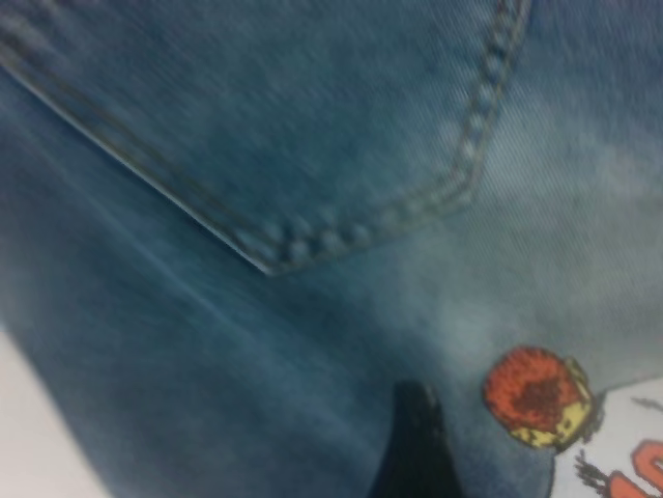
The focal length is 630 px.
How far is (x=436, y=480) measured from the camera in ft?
0.290
